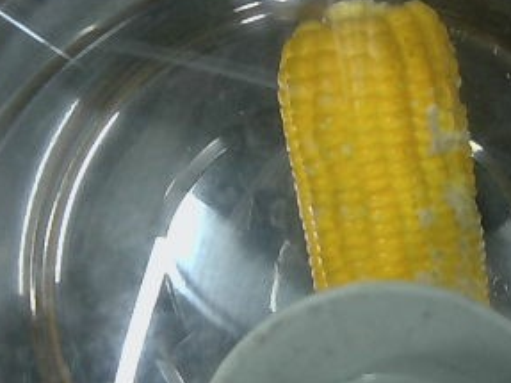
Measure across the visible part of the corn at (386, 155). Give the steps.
Actual span ≈ 4.9 cm
Edge pixels: (293, 170), (469, 143)
Span in the image = sqrt((469 - 293)^2 + (170 - 143)^2) = 178 px
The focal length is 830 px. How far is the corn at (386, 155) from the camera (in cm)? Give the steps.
Distance from the camera = focal length * actual span / span in the image = 830 * 4.9 / 178 = 22.8 cm
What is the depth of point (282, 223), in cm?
27.5
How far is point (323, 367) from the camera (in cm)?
14.1
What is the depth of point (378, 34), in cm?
21.0
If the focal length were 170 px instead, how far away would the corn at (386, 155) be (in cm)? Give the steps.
Distance from the camera = focal length * actual span / span in the image = 170 * 4.9 / 178 = 4.7 cm
